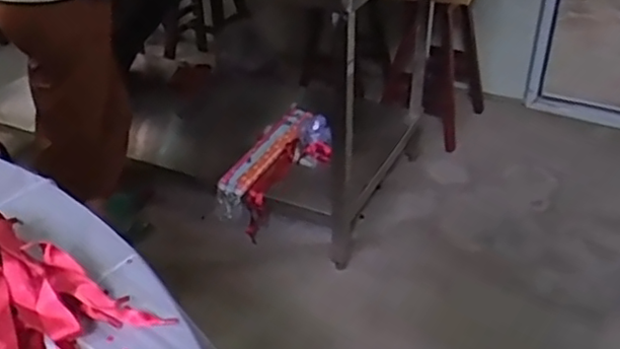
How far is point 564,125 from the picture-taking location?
251.0 centimetres

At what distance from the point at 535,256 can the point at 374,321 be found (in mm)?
575

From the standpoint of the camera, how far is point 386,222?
2.024 meters

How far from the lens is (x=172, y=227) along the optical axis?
191.5 centimetres

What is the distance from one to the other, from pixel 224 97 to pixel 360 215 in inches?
23.27

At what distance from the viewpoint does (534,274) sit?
1.837 m

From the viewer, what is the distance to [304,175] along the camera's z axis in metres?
1.857

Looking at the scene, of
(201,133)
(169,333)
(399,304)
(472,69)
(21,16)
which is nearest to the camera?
(169,333)

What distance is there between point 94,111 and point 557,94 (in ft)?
5.960

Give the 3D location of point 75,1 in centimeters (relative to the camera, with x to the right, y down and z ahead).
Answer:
(-51.0, -37.6, 139.7)

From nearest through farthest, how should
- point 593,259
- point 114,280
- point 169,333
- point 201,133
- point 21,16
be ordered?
point 169,333, point 114,280, point 21,16, point 593,259, point 201,133

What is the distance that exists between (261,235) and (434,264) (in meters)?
0.552

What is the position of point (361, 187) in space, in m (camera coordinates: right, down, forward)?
(0.161, 0.040, 2.023)

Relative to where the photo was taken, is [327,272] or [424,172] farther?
[424,172]

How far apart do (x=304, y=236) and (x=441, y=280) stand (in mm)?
468

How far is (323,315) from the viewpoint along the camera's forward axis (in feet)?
5.344

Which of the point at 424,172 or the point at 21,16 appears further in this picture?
the point at 424,172

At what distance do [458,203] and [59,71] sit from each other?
128.9cm

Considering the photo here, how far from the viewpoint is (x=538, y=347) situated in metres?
1.523

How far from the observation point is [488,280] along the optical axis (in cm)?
190.0

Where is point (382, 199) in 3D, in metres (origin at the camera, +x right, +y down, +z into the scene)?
(0.233, 0.080, 2.070)

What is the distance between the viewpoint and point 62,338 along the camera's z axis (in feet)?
1.466

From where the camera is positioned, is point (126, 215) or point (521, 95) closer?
point (126, 215)
